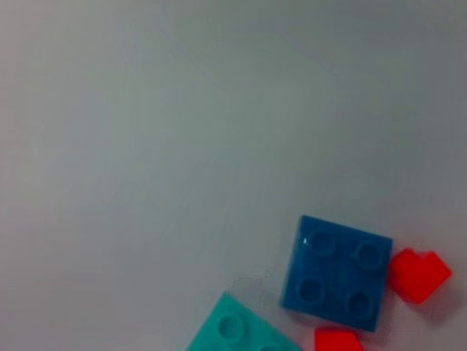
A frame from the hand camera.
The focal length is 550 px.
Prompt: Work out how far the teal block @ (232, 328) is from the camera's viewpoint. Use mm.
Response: The camera is 179 mm from the teal block @ (232, 328).

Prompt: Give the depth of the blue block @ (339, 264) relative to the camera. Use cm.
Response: It's about 18.0 cm away.

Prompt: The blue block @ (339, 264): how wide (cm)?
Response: About 3.1 cm across.

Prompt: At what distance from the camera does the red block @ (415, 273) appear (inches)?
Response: The red block @ (415, 273) sits about 7.1 in away.

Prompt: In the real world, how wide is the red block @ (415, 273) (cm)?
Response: Maybe 1.8 cm.

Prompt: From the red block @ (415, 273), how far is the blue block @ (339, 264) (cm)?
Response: The distance is about 2.5 cm.

